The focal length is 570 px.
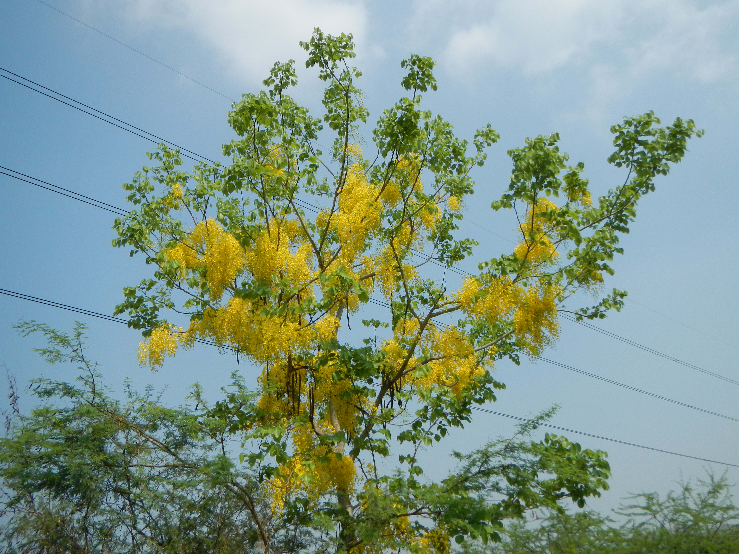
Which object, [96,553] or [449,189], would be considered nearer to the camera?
[96,553]

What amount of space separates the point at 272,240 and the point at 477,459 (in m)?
3.17

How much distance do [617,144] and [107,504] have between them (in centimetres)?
621

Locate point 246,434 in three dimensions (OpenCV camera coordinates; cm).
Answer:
(-123, 157, 568)

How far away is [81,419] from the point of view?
572 cm

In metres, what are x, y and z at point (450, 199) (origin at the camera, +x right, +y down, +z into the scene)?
(1.01, -0.97, 7.15)

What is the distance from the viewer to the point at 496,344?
7.22 metres

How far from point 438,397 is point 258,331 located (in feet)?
6.76

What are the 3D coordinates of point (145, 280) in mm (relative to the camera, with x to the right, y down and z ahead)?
(-2612, 36, 6651)

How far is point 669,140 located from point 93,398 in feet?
20.9

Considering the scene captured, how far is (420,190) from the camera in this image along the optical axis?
673 cm

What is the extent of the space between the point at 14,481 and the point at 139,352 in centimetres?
153

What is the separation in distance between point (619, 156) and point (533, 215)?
1410mm

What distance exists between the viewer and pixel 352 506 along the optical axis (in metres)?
6.00

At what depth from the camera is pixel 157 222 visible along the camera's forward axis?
6363mm

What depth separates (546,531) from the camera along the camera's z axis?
6.29m

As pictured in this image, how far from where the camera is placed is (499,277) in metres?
5.63

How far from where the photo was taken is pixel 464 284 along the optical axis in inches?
234

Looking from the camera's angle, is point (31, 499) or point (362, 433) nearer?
point (31, 499)

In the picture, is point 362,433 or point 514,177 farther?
point 362,433

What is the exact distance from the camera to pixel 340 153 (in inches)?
287
